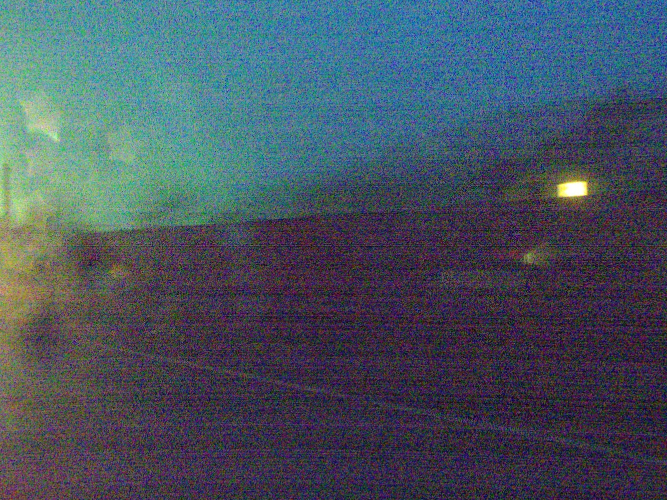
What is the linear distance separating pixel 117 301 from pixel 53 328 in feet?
8.42

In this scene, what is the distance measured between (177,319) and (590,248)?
7779 millimetres

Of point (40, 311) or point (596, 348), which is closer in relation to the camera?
point (596, 348)

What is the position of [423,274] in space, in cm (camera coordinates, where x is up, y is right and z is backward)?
(-34, 126, -733)

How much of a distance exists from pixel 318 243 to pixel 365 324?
2.20m

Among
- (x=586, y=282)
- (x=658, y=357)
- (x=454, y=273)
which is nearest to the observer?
(x=658, y=357)

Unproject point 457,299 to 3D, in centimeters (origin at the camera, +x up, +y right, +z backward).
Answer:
(-64, 165, -703)

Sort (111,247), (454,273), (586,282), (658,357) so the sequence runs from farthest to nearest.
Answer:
(111,247) → (454,273) → (586,282) → (658,357)

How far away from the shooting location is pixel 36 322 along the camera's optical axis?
11.7 metres

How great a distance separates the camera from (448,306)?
711cm

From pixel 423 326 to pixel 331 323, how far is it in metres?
1.42

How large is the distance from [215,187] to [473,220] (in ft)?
17.6

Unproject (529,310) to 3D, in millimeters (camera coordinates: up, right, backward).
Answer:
(-722, 2376, -6500)

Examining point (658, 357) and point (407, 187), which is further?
point (407, 187)

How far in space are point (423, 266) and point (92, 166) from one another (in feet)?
17.0

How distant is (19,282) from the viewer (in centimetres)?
1371

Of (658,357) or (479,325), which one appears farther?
(479,325)

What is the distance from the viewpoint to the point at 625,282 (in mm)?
5995

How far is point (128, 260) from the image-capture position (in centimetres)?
1156

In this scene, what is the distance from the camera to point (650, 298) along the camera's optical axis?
584cm

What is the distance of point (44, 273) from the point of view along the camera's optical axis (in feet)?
42.0

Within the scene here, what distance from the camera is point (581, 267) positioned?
621 centimetres

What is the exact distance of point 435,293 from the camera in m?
7.21
